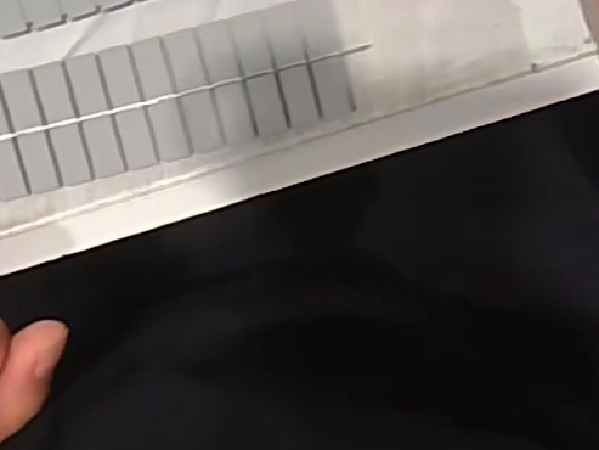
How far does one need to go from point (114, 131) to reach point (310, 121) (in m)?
0.063

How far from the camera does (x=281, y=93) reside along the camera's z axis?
0.239 meters

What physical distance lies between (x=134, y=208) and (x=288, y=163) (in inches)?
2.11

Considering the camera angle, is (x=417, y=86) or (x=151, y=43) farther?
(x=417, y=86)

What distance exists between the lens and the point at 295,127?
0.243 metres

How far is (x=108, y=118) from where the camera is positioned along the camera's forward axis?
22.9cm

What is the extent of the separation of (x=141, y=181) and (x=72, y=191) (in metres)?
0.023

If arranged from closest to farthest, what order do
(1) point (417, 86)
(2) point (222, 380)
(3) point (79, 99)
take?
(3) point (79, 99) → (1) point (417, 86) → (2) point (222, 380)

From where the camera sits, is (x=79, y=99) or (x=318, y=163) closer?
(x=79, y=99)

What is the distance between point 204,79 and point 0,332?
0.099 m

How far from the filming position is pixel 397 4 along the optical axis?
243 mm

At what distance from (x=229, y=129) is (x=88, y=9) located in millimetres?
58

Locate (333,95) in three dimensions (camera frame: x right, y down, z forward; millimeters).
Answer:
(10, -42, 243)

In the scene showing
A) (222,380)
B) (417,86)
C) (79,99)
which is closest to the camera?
(79,99)

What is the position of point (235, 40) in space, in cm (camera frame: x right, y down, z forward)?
(-2.0, -5.8, 23.1)

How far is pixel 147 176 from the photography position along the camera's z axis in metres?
0.239

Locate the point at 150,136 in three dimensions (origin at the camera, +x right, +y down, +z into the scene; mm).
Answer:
(-48, -28, 234)

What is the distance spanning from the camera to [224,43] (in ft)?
0.758

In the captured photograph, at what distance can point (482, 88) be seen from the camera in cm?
25.6

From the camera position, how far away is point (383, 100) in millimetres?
249

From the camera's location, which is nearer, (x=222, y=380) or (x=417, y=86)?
(x=417, y=86)

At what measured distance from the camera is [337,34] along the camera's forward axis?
0.239m

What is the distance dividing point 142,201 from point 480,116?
11.5 centimetres
